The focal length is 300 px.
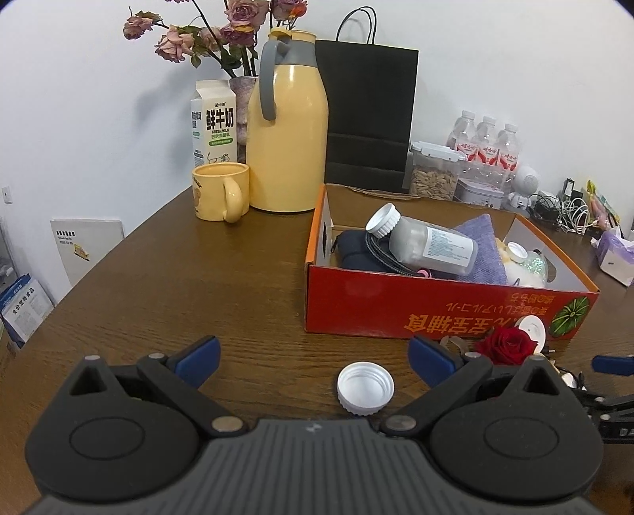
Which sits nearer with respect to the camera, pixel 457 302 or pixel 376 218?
pixel 457 302

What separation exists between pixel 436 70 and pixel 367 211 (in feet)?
1.469

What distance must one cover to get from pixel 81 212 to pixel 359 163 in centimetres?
94.2

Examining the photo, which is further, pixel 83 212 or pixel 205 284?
pixel 83 212

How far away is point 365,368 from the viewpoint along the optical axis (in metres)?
0.207

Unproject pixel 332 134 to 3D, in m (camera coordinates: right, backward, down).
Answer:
(0.035, -0.556, -0.261)

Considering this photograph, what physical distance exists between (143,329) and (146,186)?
66.6 centimetres

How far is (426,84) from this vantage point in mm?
566

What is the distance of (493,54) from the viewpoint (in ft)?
1.614

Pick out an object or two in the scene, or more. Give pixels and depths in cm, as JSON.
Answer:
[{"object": "purple cloth", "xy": [484, 246], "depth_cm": 29.4}, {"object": "dark pouch", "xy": [357, 250], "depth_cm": 32.7}, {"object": "grey bottle", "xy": [426, 242], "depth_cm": 27.2}, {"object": "white screw cap", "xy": [365, 389], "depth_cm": 19.2}, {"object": "yellow jug", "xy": [287, 131], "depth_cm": 42.1}]

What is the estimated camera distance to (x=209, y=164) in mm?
473

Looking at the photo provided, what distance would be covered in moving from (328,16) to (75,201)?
979 mm

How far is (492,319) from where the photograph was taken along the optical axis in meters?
0.232

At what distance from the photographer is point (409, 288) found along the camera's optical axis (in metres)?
0.219

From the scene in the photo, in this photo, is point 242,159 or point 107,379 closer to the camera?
point 107,379

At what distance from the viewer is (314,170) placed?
1.565 ft

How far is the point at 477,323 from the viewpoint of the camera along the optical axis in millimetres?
236

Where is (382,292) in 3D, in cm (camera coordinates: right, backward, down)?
(5.2, -22.4, 2.1)
